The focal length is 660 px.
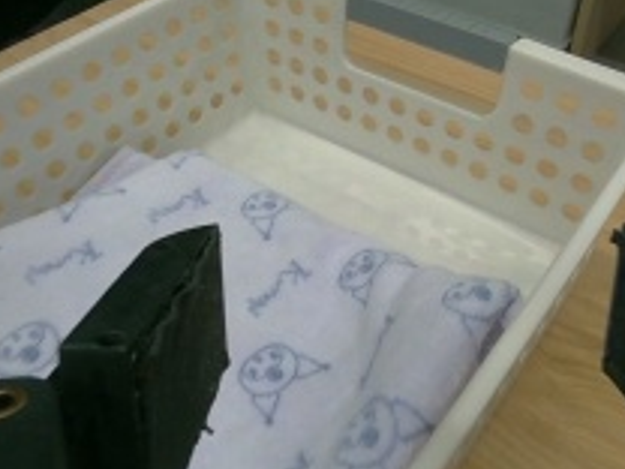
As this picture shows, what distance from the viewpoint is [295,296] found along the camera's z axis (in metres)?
0.235

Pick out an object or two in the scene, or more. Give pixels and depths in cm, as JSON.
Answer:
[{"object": "towel", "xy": [304, 335], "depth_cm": 22.3}]

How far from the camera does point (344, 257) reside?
245 millimetres

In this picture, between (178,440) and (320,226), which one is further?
(320,226)

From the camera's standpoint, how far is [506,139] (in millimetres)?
266

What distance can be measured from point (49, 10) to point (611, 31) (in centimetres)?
120.5

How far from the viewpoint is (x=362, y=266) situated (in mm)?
240

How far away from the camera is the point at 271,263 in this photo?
0.246 m

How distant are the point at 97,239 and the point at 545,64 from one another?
0.180 metres

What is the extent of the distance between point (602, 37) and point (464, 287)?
4.827 ft

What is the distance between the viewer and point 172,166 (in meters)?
0.288

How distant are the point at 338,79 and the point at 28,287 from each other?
0.163 metres

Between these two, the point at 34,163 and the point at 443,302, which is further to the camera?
the point at 34,163

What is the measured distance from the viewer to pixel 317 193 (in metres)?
0.310

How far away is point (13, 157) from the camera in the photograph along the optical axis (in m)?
0.263

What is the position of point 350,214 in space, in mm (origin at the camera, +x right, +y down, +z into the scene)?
(18, -9, 299)

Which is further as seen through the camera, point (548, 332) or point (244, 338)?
point (548, 332)

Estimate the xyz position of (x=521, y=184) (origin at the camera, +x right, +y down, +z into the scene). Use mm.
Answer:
(89, -21, 272)
